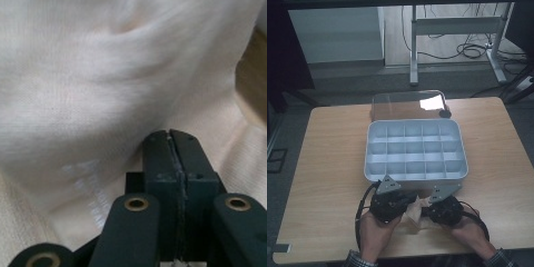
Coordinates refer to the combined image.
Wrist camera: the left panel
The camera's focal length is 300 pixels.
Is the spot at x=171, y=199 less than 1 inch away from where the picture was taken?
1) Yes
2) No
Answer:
2)
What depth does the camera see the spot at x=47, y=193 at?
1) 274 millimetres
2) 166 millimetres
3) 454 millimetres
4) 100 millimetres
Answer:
4)
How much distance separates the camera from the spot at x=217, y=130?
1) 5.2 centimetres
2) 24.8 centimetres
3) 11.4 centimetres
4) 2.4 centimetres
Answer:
3)
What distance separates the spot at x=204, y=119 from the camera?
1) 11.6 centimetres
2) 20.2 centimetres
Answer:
1)
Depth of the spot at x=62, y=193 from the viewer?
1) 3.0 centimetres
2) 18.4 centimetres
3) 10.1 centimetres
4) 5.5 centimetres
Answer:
3)
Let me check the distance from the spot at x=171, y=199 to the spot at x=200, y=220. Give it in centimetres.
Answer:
0.9 centimetres
